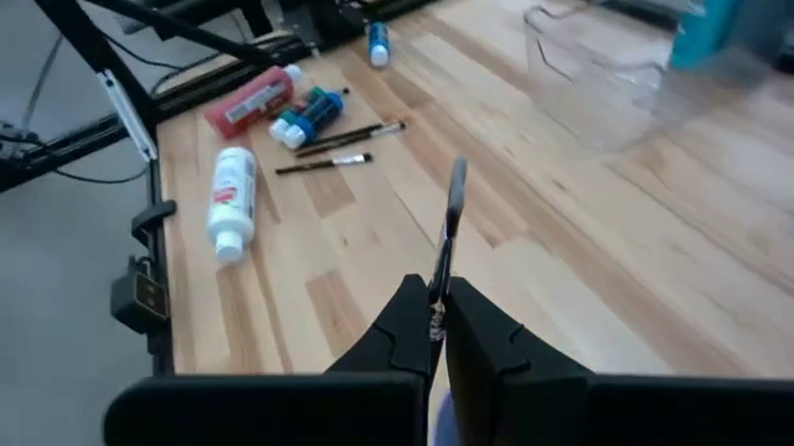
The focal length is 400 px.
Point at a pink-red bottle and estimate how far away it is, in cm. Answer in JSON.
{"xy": [263, 94], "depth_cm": 61.5}
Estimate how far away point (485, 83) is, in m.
0.568
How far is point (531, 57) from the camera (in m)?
0.581
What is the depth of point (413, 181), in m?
0.473
